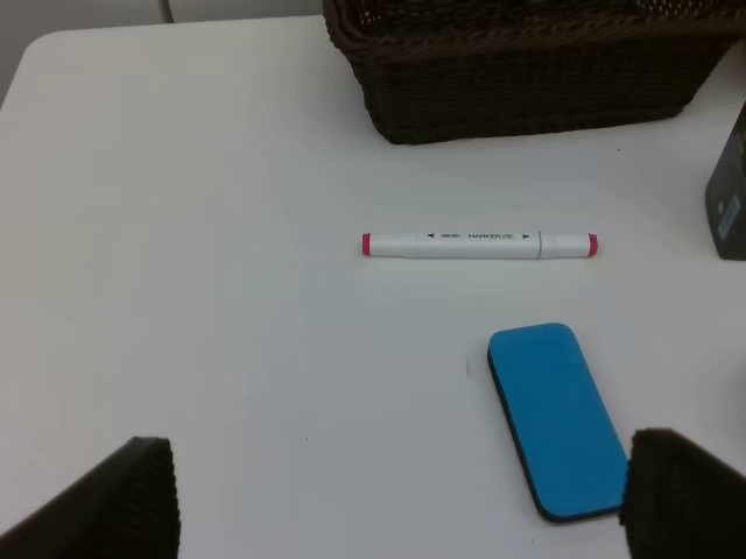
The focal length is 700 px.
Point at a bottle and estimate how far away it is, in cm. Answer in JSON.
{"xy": [729, 192], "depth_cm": 42.9}
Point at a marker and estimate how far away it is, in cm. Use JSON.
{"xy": [478, 243], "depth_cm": 44.9}
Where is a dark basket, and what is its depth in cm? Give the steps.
Position in the image: (525, 70)
Opposite edges: (353, 72), (710, 72)
Apparent size = 710 − 353 = 357 px
True size ≈ 24.0 cm
Distance = focal length × true size / apparent size = 700 × 24.0 / 357 = 47.1 cm
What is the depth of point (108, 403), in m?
0.40
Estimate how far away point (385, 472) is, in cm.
36.8
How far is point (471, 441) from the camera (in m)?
0.38
